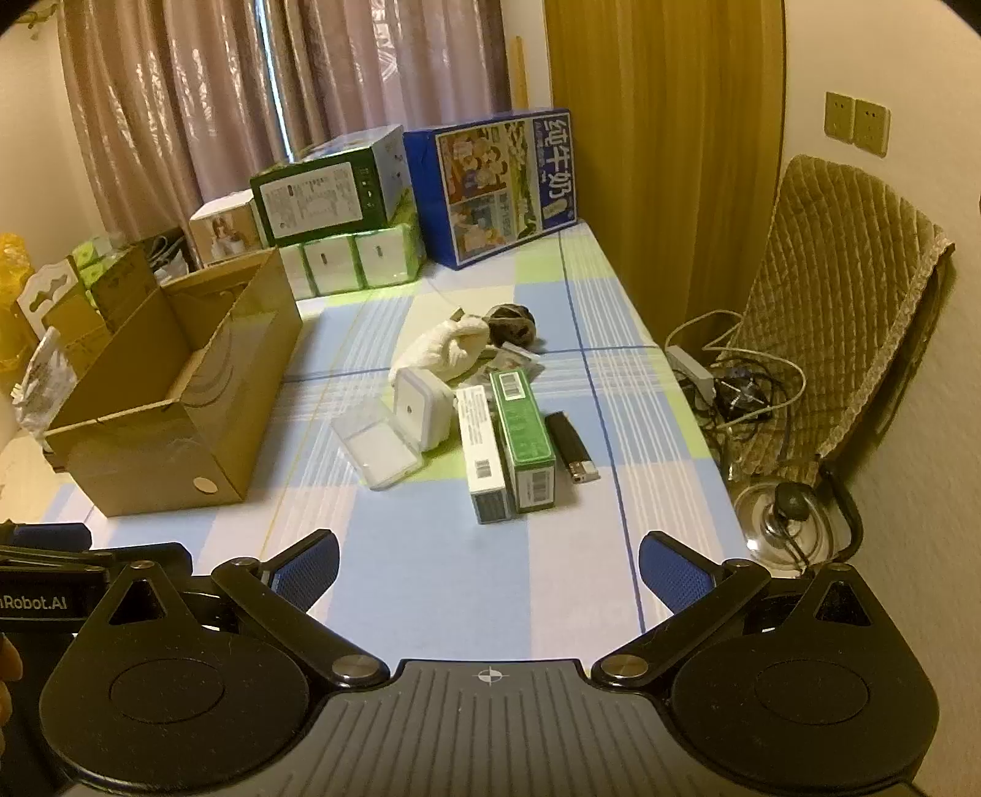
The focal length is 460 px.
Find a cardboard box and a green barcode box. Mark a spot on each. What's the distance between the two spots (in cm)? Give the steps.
Cardboard box: pixel (161, 427), depth ≈ 31.5 cm
Green barcode box: pixel (529, 452), depth ≈ 32.6 cm
Offset across the image ≈ 30.5 cm
Depth offset = 32.6 − 31.5 = 1.1 cm
Distance = √(offset across the image² + depth offset²) = √(30.5² + 1.1²) = 30.5 cm
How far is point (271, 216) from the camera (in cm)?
59.4
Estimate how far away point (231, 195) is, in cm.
65.7
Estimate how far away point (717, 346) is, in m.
0.96
